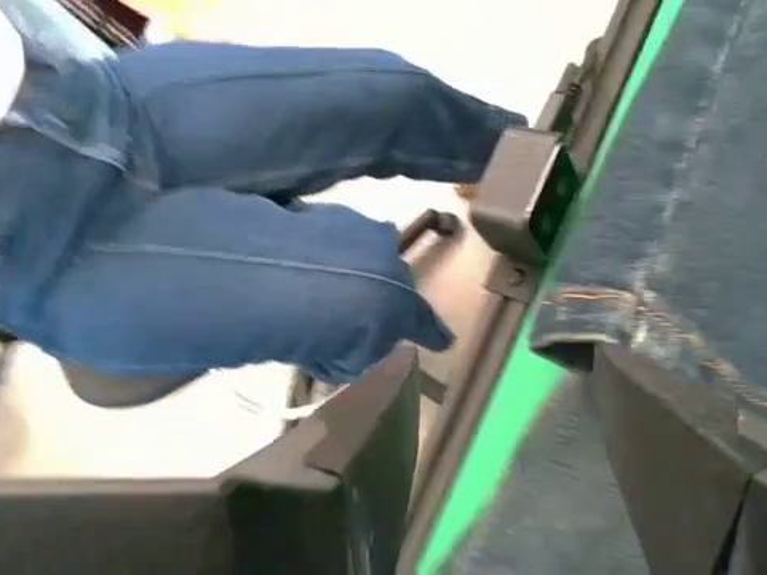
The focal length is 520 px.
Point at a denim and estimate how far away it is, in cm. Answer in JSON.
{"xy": [123, 253], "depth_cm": 53.5}
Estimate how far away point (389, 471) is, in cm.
7.7
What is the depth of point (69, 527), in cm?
3.4
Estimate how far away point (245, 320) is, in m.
0.52
